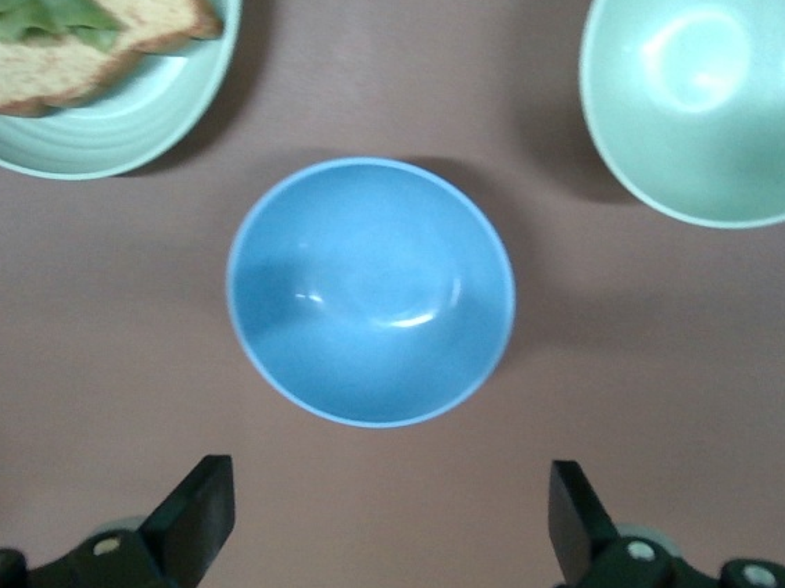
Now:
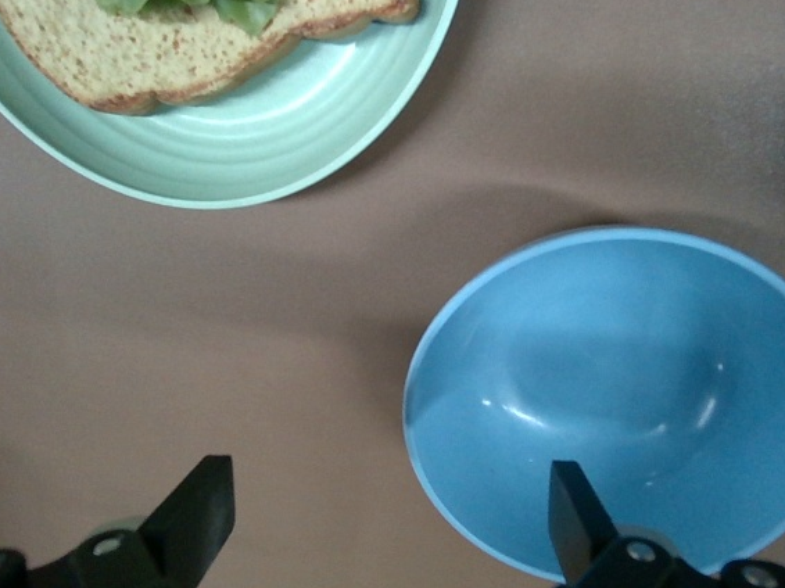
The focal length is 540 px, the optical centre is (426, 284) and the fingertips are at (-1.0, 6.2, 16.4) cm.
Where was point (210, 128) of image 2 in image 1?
[88, 123]
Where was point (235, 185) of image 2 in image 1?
[108, 161]
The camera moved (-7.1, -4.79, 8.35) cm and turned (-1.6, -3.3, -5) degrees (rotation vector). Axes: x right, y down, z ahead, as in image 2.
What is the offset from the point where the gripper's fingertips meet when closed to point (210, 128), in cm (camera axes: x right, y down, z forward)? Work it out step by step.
Same point in image 1: (88, 123)
Lens distortion: small
Corrected for the turn = (88, 123) rotated by (1.6, 3.3, 5) degrees = (142, 85)
Disparity in x = 142 - 210 = -68 px
Pixels from centre = 142 - 426 = -284 px
Depth = (focal length × move right - pixels from centre × move ahead) / disparity = (540 × (-7.1) - (-284) × 8.35) / (-68) = (-3834 - (-2371.4)) / (-68) = -1462.6 / (-68) = 21.5 cm
Right of the camera = (x - centre x) × depth / focal length = (210 - 426) × 21.5 / 540 = -8.6 cm
Down from the camera = (y - centre y) × depth / focal length = (128 - 284) × 21.5 / 540 = -6.2 cm
From the fingertips = (right, down, depth) - fingertips = (-8.6, -6.2, 21.5) - (-1.0, 6.2, 16.4) = (-7.6, -12.4, 5.1) cm
Would the fingertips close on that exact spot? no
